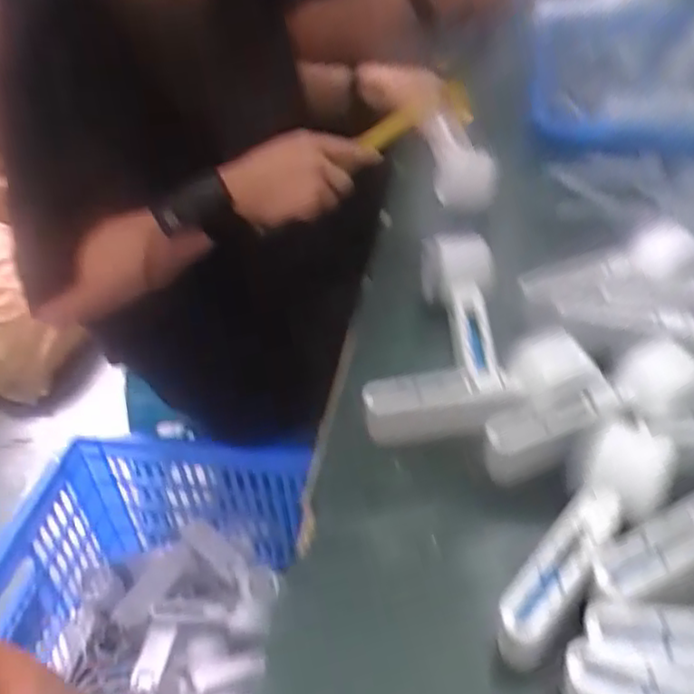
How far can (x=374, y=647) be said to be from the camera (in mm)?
420

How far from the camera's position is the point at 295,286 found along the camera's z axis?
2.400 ft

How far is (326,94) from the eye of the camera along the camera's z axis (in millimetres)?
820

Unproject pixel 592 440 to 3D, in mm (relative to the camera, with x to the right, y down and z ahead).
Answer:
(156, 59, 443)

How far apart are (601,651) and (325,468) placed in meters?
0.21

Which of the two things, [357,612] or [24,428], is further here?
[24,428]

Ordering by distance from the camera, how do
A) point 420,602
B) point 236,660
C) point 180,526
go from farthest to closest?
point 180,526, point 236,660, point 420,602

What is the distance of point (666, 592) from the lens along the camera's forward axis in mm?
367

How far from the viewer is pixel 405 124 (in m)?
0.69

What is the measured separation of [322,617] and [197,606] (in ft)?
1.88

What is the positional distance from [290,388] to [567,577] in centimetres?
55.2

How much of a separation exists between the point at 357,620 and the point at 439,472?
0.11 metres

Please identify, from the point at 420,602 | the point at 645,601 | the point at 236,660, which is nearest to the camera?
the point at 645,601

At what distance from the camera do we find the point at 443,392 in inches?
19.32

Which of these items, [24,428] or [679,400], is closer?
[679,400]

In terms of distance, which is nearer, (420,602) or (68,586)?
(420,602)

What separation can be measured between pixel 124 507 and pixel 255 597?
23.0 cm

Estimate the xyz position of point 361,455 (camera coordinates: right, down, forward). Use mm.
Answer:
(11, 76, 492)

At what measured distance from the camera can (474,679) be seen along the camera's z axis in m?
0.40

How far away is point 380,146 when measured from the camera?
676mm

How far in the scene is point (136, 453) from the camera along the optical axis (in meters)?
0.93

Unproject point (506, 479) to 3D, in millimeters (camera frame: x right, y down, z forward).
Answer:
(105, 88, 464)

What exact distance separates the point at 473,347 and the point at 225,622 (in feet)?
2.04
